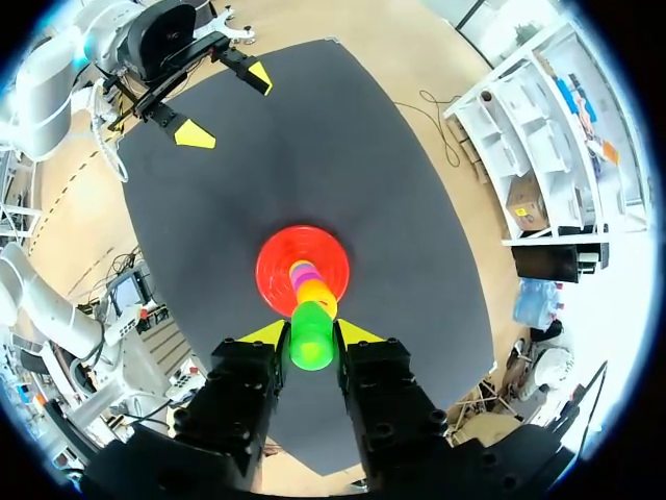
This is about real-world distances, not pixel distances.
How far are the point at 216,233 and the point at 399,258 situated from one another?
365mm

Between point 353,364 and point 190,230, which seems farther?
point 190,230

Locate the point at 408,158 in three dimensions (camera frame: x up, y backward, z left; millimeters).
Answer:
(188, -438, -198)

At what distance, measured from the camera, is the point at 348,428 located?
0.42 m

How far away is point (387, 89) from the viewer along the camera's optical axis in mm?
1189

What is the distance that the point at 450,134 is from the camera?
123.6 cm

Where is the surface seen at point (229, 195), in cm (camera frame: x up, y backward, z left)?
(9.2, -39.3, 17.3)

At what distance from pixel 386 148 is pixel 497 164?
123.7 cm

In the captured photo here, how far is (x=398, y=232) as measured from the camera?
0.43 m

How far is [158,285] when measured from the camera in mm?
370

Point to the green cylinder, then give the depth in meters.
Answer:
(310, 335), 0.107 meters

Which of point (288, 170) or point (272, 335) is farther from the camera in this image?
point (288, 170)

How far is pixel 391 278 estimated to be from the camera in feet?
1.41

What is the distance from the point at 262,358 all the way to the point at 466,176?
1654 mm

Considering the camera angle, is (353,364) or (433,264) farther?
(433,264)

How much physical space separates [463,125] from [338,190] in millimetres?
1399

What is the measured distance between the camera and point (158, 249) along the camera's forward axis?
37.2 centimetres

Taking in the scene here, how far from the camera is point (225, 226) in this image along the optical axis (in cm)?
39.1
